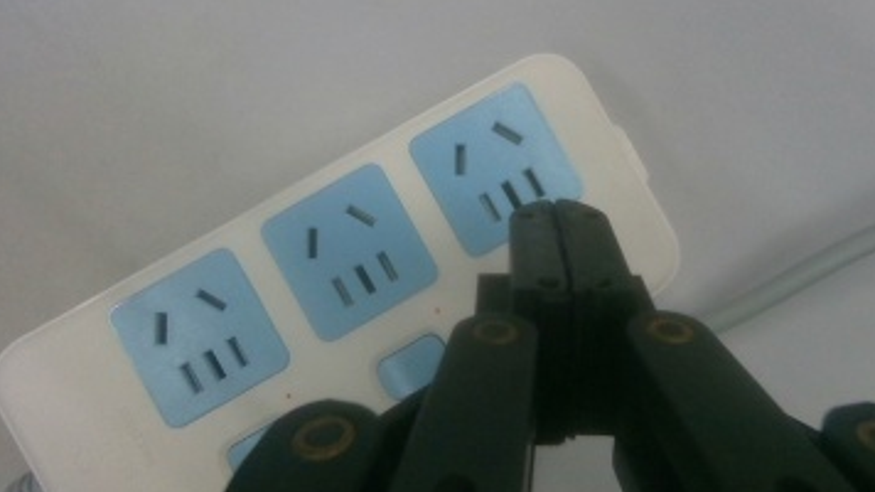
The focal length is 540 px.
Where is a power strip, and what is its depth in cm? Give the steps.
Position in the image: (340, 271)
Opposite edges: (28, 456), (633, 154)
Apparent size = √((633 − 28)² + (456 − 154)²) = 676 px
Actual size ≈ 16.6 cm
Distance = focal length × actual size ÷ apparent size = 540 × 16.6 ÷ 676 = 13.3 cm
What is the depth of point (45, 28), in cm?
16.1
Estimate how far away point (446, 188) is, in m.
0.14
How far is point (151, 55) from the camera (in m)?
0.16
